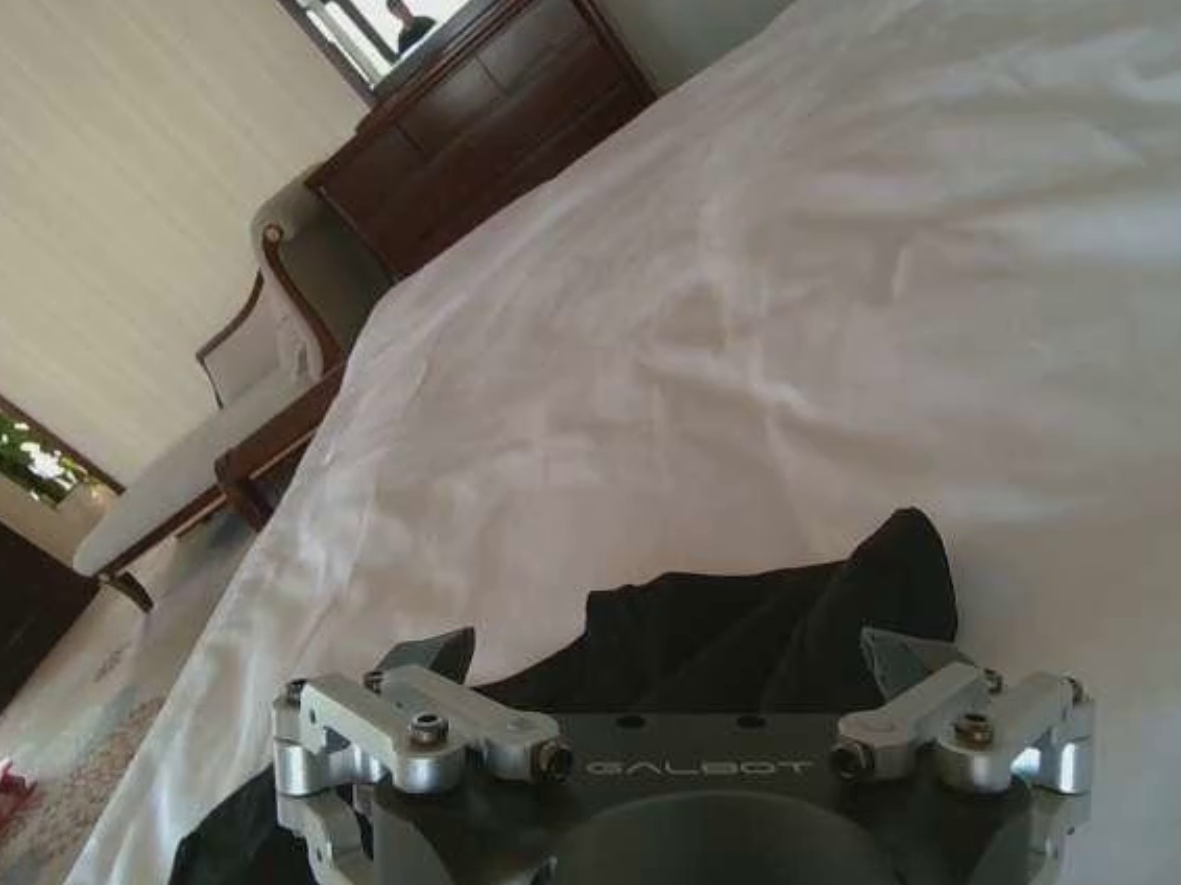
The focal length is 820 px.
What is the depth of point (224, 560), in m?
3.444
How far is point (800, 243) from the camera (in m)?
0.611
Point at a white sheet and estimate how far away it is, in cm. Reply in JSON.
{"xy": [954, 251], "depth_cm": 49.3}
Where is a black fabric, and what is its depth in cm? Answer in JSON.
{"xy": [675, 643], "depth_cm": 39.8}
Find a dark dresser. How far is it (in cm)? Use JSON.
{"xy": [537, 84], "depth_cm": 270.1}
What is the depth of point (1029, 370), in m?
0.396
